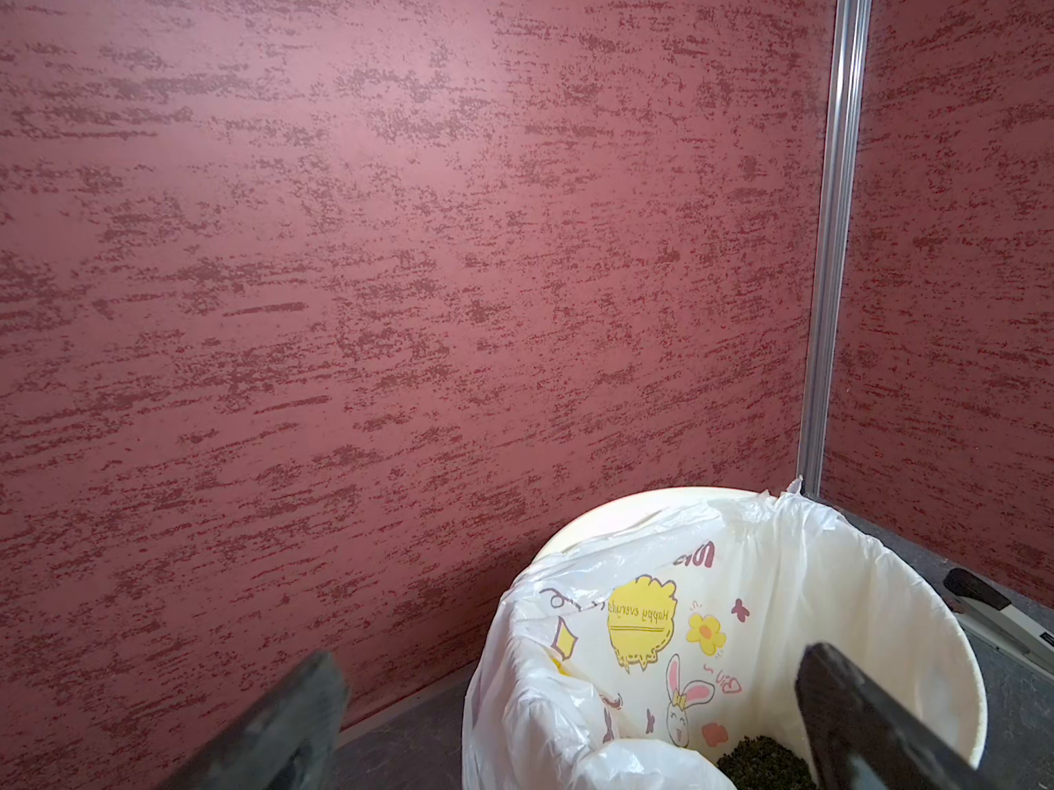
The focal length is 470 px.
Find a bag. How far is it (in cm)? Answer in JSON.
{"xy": [651, 635], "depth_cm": 39.1}
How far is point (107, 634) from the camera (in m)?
0.429
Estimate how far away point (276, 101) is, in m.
0.387
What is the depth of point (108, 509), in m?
0.404
